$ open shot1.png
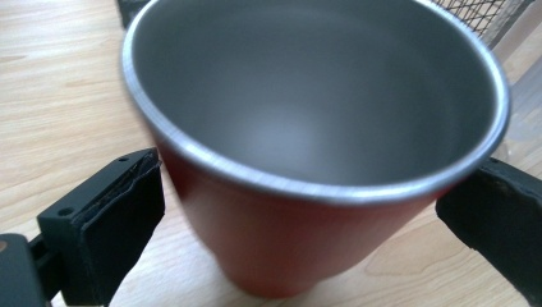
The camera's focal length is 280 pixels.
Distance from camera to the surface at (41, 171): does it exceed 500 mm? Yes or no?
no
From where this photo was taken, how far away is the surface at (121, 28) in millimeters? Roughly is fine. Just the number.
292
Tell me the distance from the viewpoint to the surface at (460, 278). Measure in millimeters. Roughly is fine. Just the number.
161
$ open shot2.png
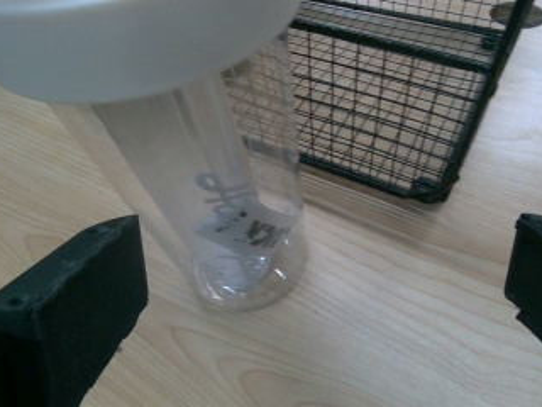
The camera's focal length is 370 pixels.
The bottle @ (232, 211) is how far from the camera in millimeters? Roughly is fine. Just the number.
127
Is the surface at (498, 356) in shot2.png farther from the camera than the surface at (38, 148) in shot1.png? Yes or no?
no
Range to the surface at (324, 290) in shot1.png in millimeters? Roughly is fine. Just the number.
153
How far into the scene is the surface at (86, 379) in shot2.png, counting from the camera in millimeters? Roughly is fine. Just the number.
67
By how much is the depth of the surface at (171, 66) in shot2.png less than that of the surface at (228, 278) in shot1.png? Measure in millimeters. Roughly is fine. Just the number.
78
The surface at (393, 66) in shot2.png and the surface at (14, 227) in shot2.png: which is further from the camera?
surface at (393, 66) in shot2.png
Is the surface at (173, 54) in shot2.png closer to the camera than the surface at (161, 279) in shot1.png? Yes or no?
yes
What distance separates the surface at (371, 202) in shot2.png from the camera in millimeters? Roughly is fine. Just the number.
229
